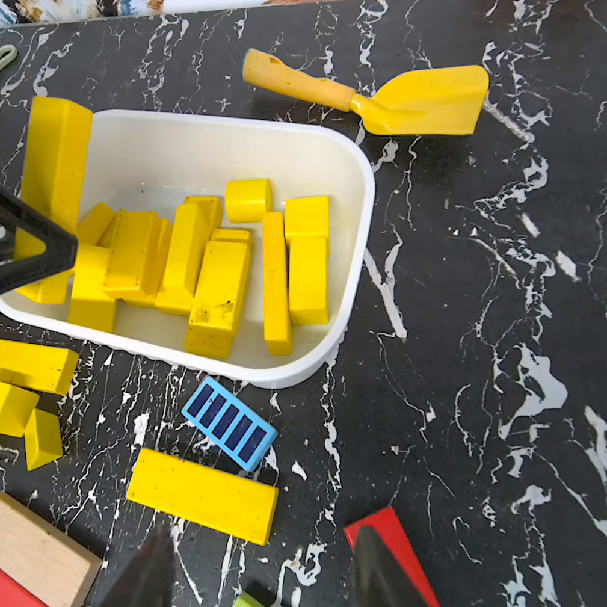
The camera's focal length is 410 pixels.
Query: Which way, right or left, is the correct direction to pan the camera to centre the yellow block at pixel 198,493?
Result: left
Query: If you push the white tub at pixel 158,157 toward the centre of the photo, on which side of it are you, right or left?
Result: left
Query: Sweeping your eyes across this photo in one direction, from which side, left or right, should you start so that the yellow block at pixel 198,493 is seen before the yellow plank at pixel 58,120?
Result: right
